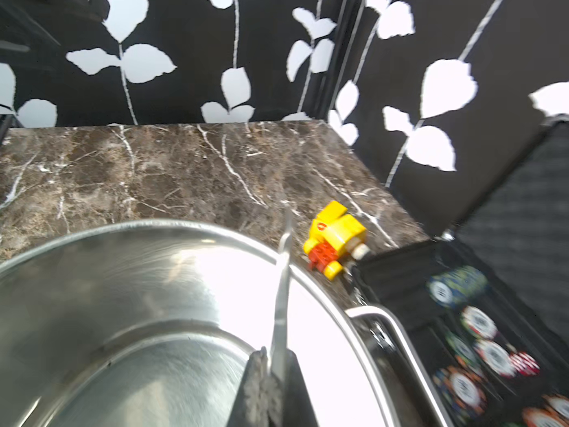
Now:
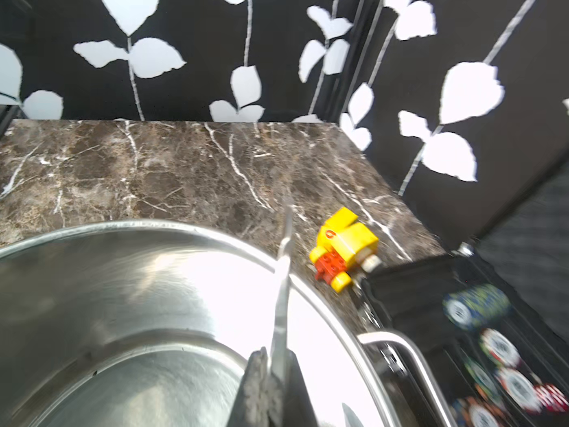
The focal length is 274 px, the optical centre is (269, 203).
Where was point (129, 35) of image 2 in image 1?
[120, 42]
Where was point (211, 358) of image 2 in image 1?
[216, 345]
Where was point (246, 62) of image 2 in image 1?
[235, 64]
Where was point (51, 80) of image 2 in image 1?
[44, 89]
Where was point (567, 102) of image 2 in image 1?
[532, 96]
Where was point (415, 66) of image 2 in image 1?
[397, 64]
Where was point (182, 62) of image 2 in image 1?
[173, 66]
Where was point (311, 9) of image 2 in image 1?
[296, 11]
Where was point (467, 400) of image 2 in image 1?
[448, 369]
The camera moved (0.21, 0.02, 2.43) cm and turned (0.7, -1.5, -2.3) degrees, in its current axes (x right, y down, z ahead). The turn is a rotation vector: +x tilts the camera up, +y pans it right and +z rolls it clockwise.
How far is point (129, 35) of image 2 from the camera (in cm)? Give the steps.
Same point in image 1: (120, 42)
Lens distortion: small, but non-square pixels can throw off triangulation
Depth ≈ 53.0 cm
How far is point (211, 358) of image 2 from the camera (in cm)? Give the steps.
Same point in image 1: (216, 345)
Lens distortion: small, but non-square pixels can throw off triangulation
Depth ≈ 28.7 cm
